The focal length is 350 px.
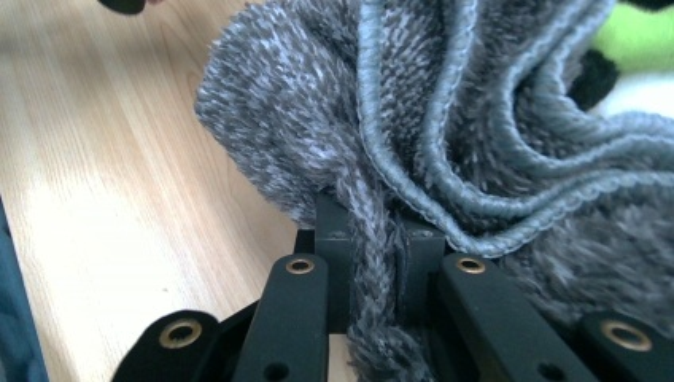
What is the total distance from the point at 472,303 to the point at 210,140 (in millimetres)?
179

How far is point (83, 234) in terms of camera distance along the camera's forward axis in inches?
7.33

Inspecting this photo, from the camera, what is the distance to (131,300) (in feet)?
0.567

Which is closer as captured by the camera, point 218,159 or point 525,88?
point 525,88

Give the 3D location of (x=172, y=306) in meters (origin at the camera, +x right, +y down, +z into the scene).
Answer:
(-0.081, 0.058, 0.171)

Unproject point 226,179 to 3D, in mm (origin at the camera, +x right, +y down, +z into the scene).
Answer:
(-61, -6, 193)

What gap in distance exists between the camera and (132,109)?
212mm

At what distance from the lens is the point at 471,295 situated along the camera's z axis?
0.062 m

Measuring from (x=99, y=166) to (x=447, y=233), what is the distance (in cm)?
20.3

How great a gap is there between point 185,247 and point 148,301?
0.031 m

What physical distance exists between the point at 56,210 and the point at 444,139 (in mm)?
213

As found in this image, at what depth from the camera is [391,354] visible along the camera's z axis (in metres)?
0.081

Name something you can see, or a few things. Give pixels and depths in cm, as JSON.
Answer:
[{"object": "grey fuzzy cloth", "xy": [477, 136], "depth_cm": 8.8}]

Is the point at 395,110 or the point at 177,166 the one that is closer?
the point at 395,110

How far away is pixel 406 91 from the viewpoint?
89 millimetres

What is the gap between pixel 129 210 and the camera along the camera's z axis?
189mm

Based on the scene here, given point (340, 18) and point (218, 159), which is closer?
point (340, 18)

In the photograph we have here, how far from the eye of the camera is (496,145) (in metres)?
0.085
